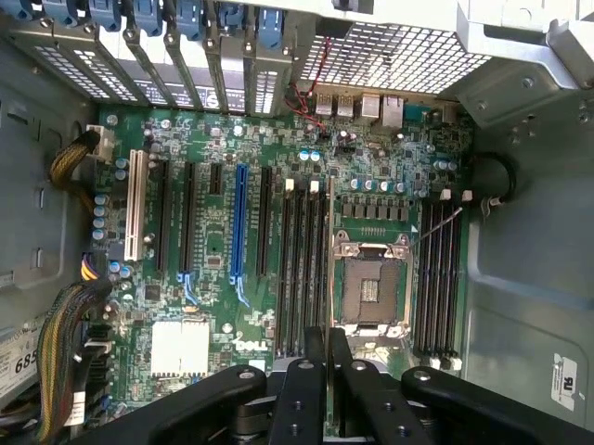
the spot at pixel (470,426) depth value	8.8 centimeters
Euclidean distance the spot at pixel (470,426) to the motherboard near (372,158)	25.7 centimeters
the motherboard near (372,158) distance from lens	32.0 centimeters
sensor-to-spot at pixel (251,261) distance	30.7 centimeters
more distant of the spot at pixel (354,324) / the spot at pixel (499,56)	the spot at pixel (354,324)
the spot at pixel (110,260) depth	29.0 centimeters
